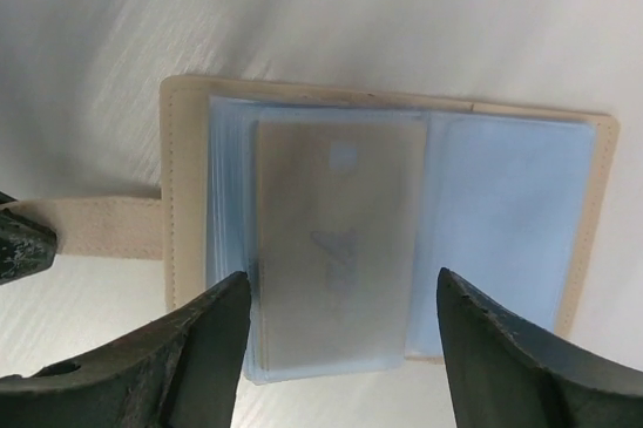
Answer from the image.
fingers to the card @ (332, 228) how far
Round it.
2 cm
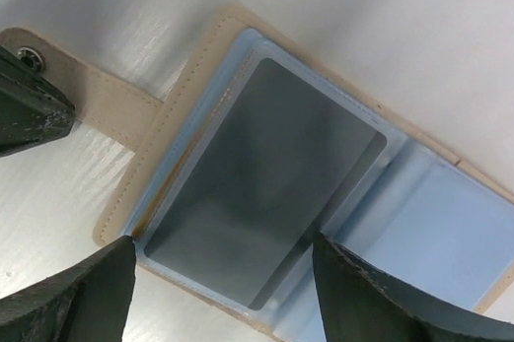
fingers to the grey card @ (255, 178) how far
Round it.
3 cm
